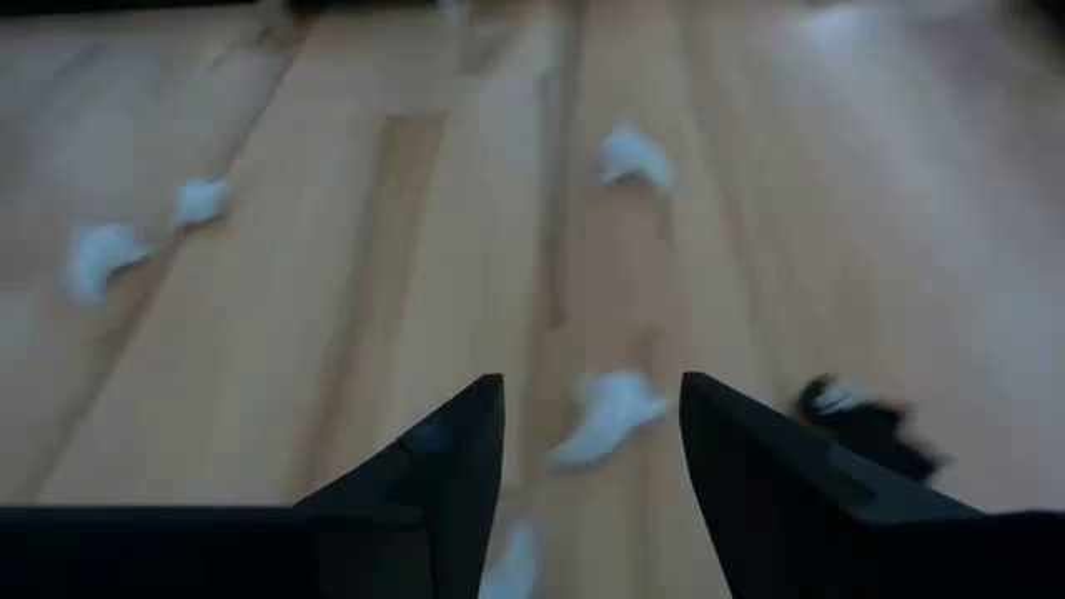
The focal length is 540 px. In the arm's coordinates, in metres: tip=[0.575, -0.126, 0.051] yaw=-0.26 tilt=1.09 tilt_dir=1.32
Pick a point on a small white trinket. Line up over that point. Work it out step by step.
Small white trinket: at (609, 413)
Where the gripper would land: (581, 487)
Gap right in the image ≈ 0.009 m
Gap up in the image ≈ 0.021 m
Image right, in the arm's axes = (cos(yaw), sin(yaw)) = (cos(-0.26), sin(-0.26)) = (0.966, -0.257)
Image up, in the arm's axes = (-sin(yaw), cos(yaw)) = (0.257, 0.966)
Move = gap right · image right + gap up · image up = 0.009 · (0.966, -0.257) + 0.021 · (0.257, 0.966) = (0.014, 0.018) m
New position = tip + move = (0.575, -0.126) + (0.014, 0.018) = (0.589, -0.108) m
Length of the move = √(0.014² + 0.018²) = 0.023 m
Lined up before moving (within 0.02 m)? 0.023 ≥ 0.02, so no
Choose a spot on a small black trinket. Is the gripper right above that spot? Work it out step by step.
Small black trinket: at (852, 415)
Where the gripper would land: (581, 487)
Gap right in the image ≈ 0.072 m
Gap up in the image ≈ 0.014 m
Image right, in the arm's axes = (cos(yaw), sin(yaw)) = (cos(-0.26), sin(-0.26)) = (0.966, -0.257)
Image up, in the arm's axes = (-sin(yaw), cos(yaw)) = (0.257, 0.966)
Move = gap right · image right + gap up · image up = 0.072 · (0.966, -0.257) + 0.014 · (0.257, 0.966) = (0.073, -0.005) m
New position = tip + move = (0.575, -0.126) + (0.073, -0.005) = (0.648, -0.131) m
Length of the move = √(0.073² + (-0.005)²) = 0.073 m
Lined up (within 0.02 m)? 0.073 ≥ 0.02, so no
